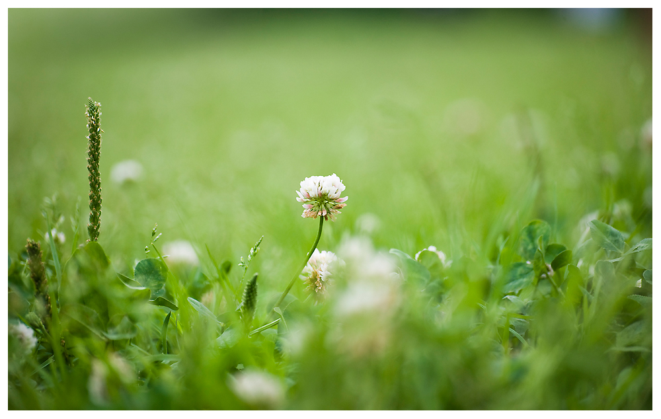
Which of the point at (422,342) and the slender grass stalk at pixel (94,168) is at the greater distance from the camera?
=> The slender grass stalk at pixel (94,168).
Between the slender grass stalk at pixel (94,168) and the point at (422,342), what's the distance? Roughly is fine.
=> 15 cm.
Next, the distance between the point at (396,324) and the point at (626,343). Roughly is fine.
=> 10 cm.
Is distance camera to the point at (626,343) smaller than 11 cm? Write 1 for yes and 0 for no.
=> 0
